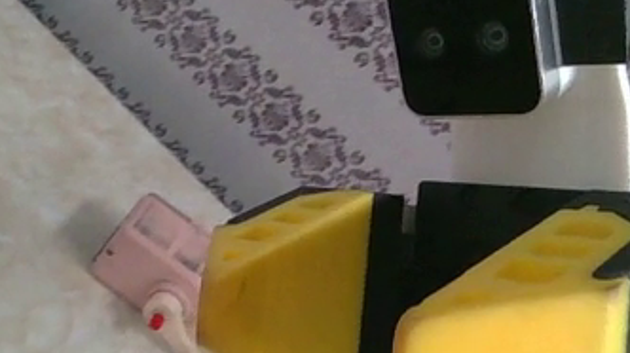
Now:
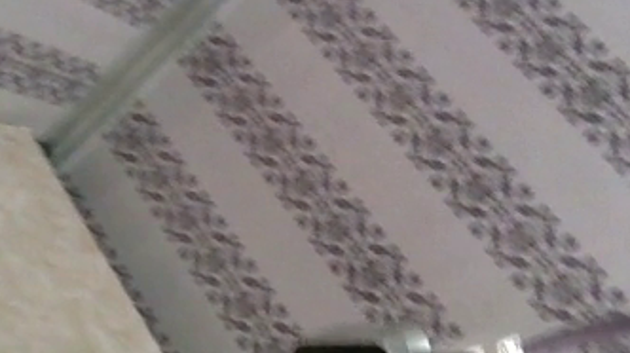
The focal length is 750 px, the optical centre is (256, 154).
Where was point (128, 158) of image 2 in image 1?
out of view
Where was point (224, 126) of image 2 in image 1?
out of view
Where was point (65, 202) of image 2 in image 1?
[23, 14]
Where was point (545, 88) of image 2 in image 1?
out of view
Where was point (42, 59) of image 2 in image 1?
out of view
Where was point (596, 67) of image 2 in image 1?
out of view
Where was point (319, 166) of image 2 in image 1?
out of view
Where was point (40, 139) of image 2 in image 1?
out of view
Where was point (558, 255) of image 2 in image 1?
out of view
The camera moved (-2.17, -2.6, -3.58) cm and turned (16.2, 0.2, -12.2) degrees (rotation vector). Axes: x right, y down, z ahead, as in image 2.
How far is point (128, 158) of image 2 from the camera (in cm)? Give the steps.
Same point in image 1: out of view, so can't triangulate
Estimated depth ≈ 88.9 cm
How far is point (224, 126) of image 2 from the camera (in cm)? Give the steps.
Same point in image 1: out of view, so can't triangulate
Estimated depth ≈ 84.0 cm
